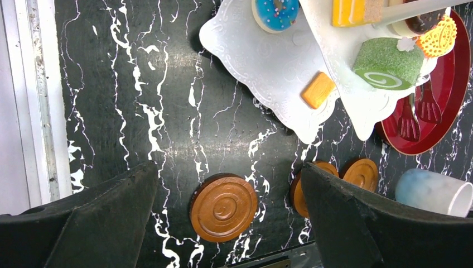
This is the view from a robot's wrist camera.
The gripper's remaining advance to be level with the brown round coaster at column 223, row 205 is 7.6 cm.
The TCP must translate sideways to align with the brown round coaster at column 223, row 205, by 1.0 cm left.
